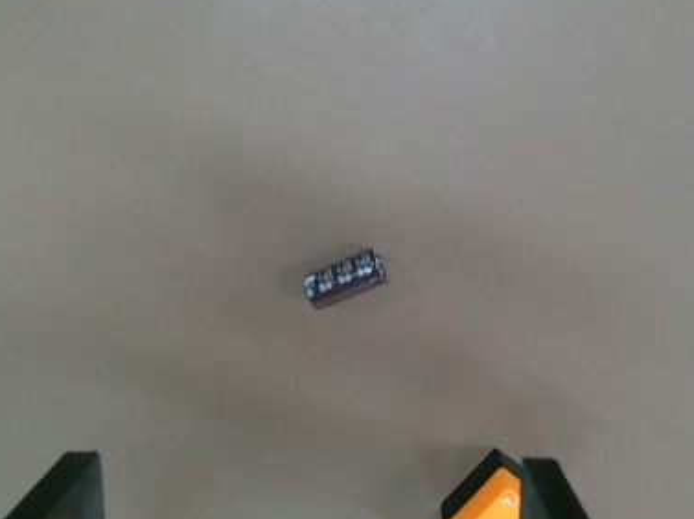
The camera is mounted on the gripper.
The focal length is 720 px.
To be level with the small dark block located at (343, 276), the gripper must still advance 40.0 cm.
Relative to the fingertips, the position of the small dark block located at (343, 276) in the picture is higher.
